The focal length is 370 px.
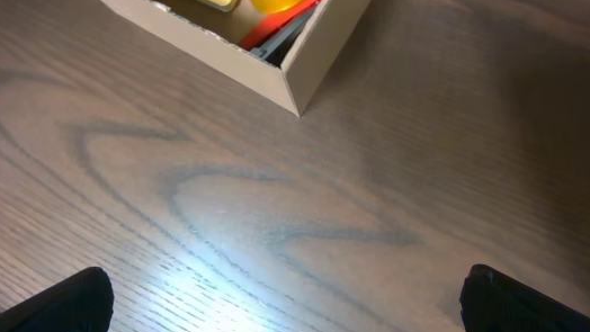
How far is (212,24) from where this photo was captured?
11.88 inches

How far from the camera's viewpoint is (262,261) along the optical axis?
28.1 cm

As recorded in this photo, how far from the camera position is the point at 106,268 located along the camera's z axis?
0.293 m

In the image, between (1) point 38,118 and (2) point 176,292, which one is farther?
(1) point 38,118

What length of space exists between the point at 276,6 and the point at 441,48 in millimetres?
131

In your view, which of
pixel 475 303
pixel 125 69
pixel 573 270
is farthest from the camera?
pixel 125 69

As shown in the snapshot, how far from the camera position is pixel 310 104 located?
290 millimetres

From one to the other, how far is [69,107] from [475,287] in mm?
336

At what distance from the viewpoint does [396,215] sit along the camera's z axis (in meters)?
0.276

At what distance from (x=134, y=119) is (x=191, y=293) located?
150 millimetres

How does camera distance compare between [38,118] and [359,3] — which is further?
[38,118]

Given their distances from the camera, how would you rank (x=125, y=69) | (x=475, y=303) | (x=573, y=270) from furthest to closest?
(x=125, y=69) → (x=573, y=270) → (x=475, y=303)

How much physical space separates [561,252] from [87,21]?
42.1 centimetres

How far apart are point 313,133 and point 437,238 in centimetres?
12.0

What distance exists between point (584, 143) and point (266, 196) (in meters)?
0.235

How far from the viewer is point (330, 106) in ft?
0.947

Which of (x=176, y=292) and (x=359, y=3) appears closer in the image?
(x=359, y=3)

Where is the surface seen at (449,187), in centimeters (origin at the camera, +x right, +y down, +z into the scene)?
(11.4, 1.6, 27.4)

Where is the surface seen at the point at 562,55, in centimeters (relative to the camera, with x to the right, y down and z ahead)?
(19.9, -8.2, 27.6)

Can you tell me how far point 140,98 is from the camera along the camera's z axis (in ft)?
0.996

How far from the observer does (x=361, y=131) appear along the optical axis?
284mm

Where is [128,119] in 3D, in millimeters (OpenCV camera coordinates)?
(-141, -39, 303)

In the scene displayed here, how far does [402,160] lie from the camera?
0.916 ft
